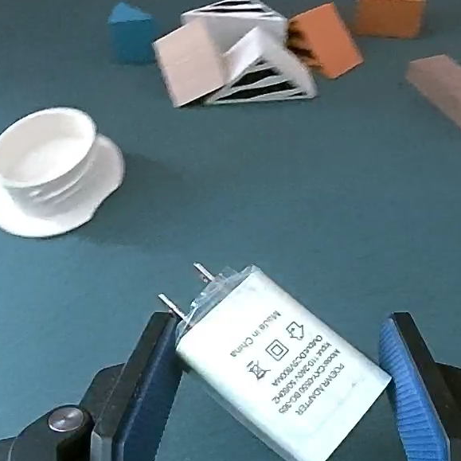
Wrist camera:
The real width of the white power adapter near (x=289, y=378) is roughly 1.1 in.
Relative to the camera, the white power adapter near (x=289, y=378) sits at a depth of 3.9 in.
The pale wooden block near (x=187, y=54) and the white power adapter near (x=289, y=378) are 7.3 in apart.
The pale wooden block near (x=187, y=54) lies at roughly 9.4 in from the camera.
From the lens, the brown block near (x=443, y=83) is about 9.7 in away.
